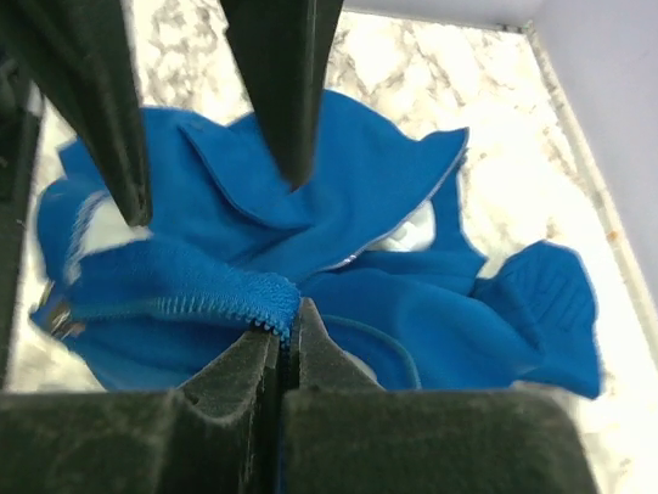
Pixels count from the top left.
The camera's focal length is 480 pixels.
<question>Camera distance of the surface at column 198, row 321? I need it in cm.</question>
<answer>about 11.7 centimeters</answer>
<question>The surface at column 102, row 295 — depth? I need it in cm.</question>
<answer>about 12.8 centimeters</answer>
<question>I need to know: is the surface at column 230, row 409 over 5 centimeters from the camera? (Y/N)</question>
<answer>Y</answer>
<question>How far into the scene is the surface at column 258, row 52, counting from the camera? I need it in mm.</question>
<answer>about 152 millimeters</answer>
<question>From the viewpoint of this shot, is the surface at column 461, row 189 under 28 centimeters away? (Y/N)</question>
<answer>N</answer>
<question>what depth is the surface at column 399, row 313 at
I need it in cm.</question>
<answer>about 36.1 centimeters</answer>
